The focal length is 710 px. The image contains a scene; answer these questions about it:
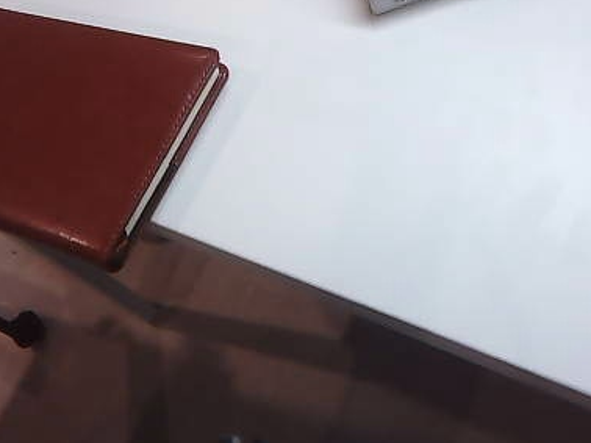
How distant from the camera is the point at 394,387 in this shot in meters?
1.10

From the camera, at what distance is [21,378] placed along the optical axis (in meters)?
1.33

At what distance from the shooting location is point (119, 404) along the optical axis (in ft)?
4.09

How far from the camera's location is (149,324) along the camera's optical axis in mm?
1293

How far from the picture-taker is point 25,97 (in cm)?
46.6

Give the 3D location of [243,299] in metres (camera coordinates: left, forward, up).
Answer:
(0.091, 1.253, -0.135)

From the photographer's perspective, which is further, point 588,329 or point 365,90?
point 365,90

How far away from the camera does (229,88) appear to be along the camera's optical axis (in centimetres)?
44.5

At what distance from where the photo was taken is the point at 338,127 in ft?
1.33

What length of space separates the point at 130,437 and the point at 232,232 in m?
0.92

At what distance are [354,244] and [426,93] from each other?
9.9 centimetres

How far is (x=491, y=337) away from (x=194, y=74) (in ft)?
0.75

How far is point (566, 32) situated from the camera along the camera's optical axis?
1.267 feet

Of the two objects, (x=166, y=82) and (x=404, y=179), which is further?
(x=166, y=82)

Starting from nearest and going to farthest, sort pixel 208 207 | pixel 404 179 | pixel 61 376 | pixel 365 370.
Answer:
pixel 404 179 < pixel 208 207 < pixel 365 370 < pixel 61 376

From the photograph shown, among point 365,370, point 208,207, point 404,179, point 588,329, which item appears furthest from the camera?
point 365,370

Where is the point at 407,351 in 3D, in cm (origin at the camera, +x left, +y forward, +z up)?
(-17.4, 112.2, -20.0)

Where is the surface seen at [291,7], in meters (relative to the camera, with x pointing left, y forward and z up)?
(0.003, 0.460, 0.141)

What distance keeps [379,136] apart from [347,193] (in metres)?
0.04

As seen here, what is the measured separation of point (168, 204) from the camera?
419 millimetres

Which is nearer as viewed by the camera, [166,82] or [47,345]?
[166,82]

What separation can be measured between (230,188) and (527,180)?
164mm

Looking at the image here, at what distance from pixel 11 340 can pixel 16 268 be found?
149mm
